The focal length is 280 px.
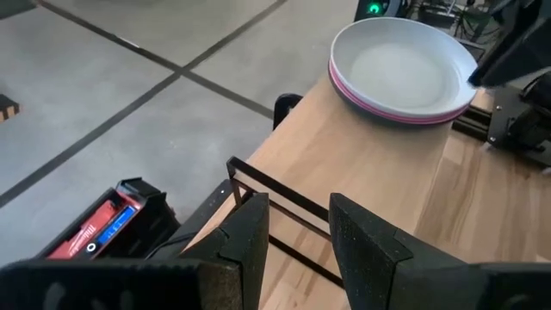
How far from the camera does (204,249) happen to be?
0.063 metres

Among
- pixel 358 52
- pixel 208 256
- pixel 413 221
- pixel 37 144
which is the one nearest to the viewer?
pixel 208 256

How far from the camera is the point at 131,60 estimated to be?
2.088 meters

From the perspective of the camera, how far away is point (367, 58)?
417mm

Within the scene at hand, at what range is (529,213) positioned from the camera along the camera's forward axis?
46.5 centimetres

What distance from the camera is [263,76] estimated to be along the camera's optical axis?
2019 mm

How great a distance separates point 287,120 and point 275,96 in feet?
5.099

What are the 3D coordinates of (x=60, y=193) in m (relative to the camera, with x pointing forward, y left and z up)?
(1.400, 1.099, -0.183)

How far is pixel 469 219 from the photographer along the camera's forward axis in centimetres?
45.4

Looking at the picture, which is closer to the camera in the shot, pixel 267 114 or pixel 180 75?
pixel 267 114

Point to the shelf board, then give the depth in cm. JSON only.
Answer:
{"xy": [362, 172], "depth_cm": 32.6}

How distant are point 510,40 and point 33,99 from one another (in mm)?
2400

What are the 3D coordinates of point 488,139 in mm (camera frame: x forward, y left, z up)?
(536, -410, 34)

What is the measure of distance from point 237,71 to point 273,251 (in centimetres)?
183.1

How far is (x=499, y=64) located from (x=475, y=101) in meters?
0.468

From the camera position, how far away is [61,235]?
2.713 ft

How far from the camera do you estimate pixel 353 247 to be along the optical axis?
0.262 ft
